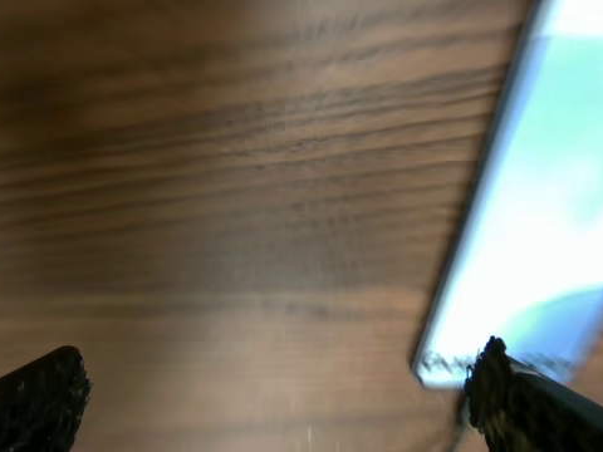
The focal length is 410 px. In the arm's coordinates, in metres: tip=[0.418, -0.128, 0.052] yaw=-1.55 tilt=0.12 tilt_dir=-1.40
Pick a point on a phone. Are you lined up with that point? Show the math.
Phone: pixel (577, 196)
Going straight down, the gripper lands at: (265, 253)
Gap right in the picture ≈ 0.108 m
Gap up in the picture ≈ 0.021 m
Picture right, in the arm's axes = (cos(yaw), sin(yaw)) = (cos(-1.55), sin(-1.55)) = (0.021, -1.000)
Picture up, in the arm's axes = (-sin(yaw), cos(yaw)) = (1.000, 0.021)
Move = gap right × picture right + gap up × picture up = 0.108 × (0.021, -1.000) + 0.021 × (1.000, 0.021) = (0.023, -0.108) m
New position = tip + move = (0.418, -0.128) + (0.023, -0.108) = (0.441, -0.236) m
Distance to move = √(0.023² + (-0.108)²) = 0.110 m
Lined up (within 0.02 m)? 0.110 ≥ 0.02, so no
